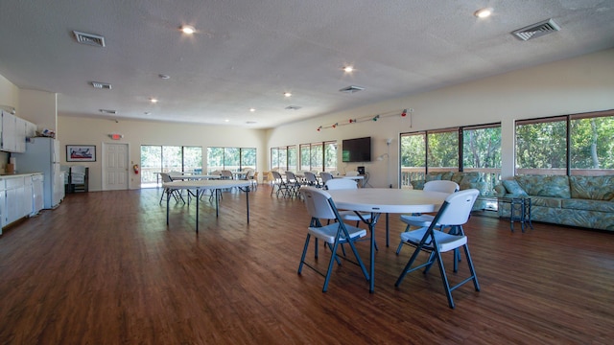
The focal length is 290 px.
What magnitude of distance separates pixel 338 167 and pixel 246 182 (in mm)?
5881

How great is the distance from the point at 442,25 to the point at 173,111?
343 inches

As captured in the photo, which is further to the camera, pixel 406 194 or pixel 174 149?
pixel 174 149

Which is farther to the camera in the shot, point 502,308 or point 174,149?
point 174,149

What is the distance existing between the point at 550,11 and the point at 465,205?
300 cm

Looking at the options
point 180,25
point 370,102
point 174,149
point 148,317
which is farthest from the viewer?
point 174,149

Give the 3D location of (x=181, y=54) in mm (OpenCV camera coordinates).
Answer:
(-2022, -1914, 4664)

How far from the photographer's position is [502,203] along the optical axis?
5.38m

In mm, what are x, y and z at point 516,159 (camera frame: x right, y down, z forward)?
(4223, -261, 5816)

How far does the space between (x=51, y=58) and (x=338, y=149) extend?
7766mm

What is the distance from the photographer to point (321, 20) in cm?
357

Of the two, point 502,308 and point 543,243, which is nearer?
point 502,308

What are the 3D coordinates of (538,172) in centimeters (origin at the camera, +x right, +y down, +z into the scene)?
(444, 1, 553)

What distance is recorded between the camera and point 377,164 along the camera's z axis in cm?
871

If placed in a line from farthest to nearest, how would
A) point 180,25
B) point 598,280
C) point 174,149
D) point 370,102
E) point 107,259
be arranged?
1. point 174,149
2. point 370,102
3. point 180,25
4. point 107,259
5. point 598,280

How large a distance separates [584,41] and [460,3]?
105 inches

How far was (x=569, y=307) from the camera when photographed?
206 cm

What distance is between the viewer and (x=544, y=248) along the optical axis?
11.5 ft

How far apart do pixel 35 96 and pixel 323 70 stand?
7009mm

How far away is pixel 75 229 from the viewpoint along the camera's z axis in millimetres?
4496

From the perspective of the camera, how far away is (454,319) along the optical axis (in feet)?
6.22

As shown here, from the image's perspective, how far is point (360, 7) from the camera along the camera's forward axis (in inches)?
129

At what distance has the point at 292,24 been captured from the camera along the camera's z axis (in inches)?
145
